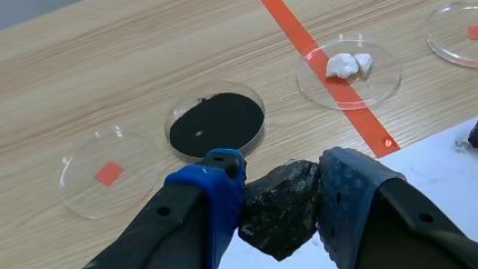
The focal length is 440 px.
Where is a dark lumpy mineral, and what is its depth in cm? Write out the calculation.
Pixel: (279, 221)
Edge pixels: (274, 256), (283, 165)
Span in the image = √((283 - 274)² + (256 - 165)²) = 91 px
Actual span ≈ 3.0 cm
Distance = focal length · actual span / span in the image = 440 · 3.0 / 91 = 14.5 cm
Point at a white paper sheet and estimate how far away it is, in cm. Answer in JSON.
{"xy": [472, 223], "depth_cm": 29.3}
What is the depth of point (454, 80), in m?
0.37
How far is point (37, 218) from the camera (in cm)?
36.7
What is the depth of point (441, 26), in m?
0.41
